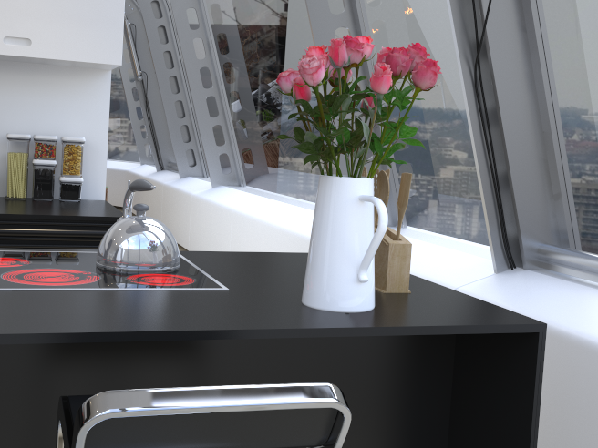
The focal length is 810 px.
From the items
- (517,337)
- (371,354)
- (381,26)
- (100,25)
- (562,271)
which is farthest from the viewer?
(381,26)

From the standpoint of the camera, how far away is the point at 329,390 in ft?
3.94

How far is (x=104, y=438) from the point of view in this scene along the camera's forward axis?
3.73 feet

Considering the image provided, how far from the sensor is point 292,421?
4.01 feet

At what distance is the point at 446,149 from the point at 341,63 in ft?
8.78

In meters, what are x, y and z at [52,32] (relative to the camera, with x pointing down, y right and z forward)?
(-0.87, -1.12, 3.61)

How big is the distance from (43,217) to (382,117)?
75.3 inches

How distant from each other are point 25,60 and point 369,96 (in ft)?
8.28

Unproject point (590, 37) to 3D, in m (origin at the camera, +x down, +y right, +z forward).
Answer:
(-0.70, 1.09, 3.03)

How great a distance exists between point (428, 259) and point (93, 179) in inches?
68.1

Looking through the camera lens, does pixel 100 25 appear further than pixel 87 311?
Yes

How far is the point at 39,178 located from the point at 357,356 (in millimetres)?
2391

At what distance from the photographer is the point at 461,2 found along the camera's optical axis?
130 inches

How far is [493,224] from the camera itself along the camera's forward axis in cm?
347

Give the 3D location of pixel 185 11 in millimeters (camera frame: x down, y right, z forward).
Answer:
(-2100, -1120, 7875)

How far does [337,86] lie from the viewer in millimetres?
1760

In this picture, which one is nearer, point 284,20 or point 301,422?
point 301,422

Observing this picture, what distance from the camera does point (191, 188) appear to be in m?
8.56

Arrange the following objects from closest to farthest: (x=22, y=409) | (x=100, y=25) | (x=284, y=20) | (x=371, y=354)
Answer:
(x=22, y=409) → (x=371, y=354) → (x=100, y=25) → (x=284, y=20)

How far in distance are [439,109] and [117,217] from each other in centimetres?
180

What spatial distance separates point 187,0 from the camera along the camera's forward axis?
7872 mm

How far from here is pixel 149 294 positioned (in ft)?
5.83
